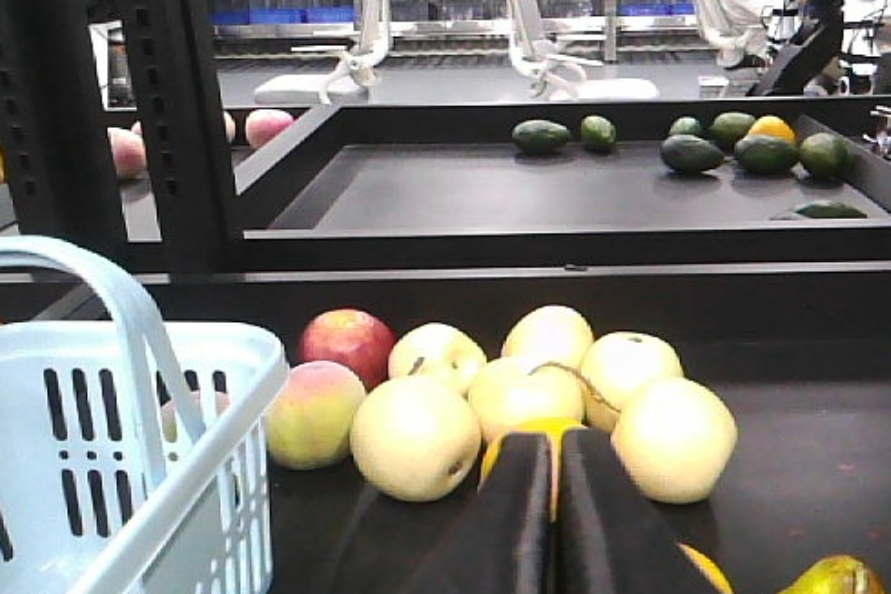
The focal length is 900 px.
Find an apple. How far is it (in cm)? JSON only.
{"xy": [416, 429], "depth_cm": 58.2}
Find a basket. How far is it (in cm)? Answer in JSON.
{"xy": [121, 554], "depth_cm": 32.6}
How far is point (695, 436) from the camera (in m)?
0.572
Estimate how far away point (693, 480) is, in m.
0.572
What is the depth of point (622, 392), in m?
0.641
